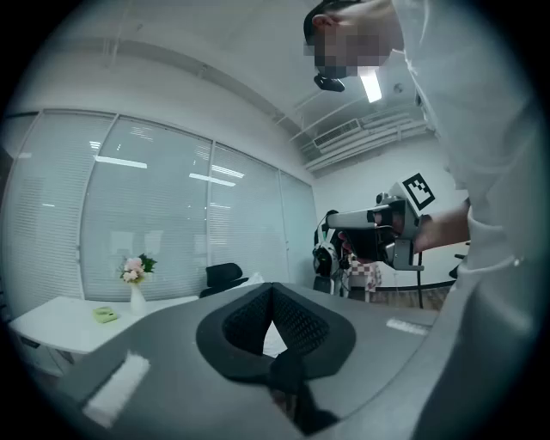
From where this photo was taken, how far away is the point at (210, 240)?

Its depth is about 985 millimetres.

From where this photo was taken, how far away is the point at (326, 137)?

Its depth is about 2147 millimetres.

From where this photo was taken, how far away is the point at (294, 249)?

Its depth is about 1661 millimetres.

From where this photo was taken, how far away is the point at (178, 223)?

Its depth is about 839 millimetres.

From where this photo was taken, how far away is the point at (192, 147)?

Its depth is about 1006 millimetres.

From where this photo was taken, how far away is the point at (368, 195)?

Its depth is about 1989 millimetres.

